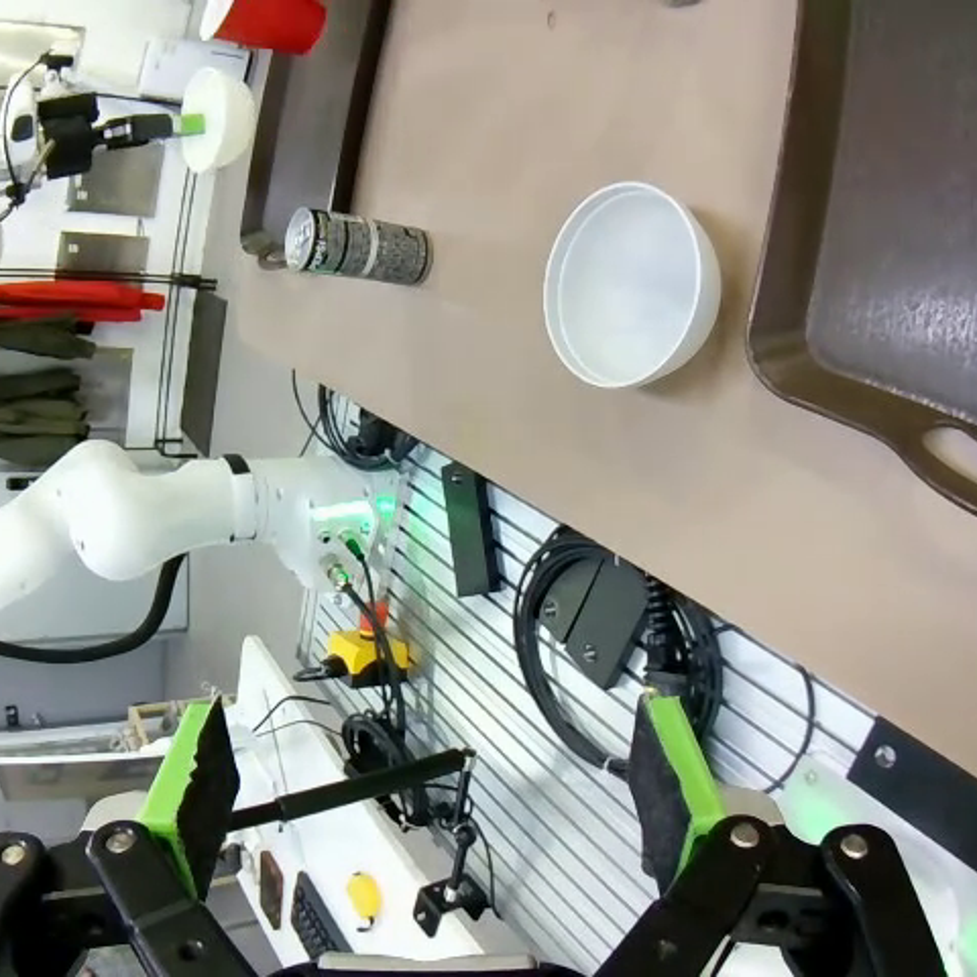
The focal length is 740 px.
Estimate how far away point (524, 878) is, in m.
0.749
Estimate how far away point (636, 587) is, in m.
0.598
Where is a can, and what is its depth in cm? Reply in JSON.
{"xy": [349, 245], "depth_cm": 57.4}
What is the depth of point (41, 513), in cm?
78.6
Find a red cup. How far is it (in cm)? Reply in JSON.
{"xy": [279, 25], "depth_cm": 75.3}
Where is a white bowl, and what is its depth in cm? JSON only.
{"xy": [634, 275], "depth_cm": 42.0}
